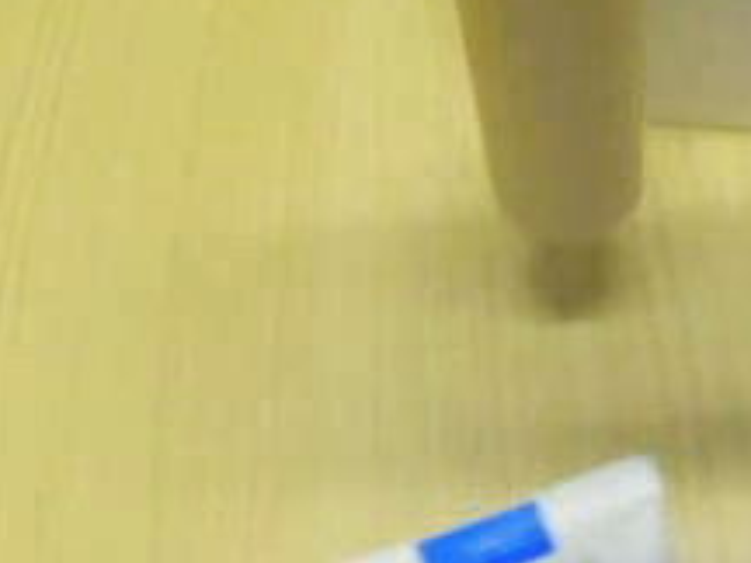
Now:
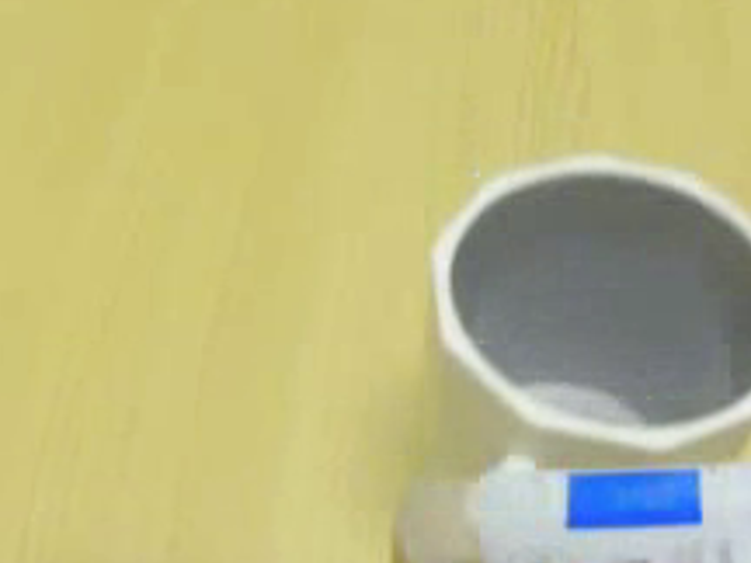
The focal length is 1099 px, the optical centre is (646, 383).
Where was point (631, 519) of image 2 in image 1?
moved
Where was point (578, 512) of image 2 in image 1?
moved
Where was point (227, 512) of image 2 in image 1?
[264, 80]
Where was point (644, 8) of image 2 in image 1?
out of view
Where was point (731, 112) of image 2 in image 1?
out of view
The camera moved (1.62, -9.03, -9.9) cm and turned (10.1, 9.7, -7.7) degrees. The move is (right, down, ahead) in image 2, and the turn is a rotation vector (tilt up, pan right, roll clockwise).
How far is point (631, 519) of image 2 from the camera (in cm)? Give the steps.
Match in image 1: it moved, so can't triangulate
Depth ≈ 11.9 cm
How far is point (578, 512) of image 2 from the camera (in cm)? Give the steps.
Match in image 1: it moved, so can't triangulate
Depth ≈ 11.9 cm
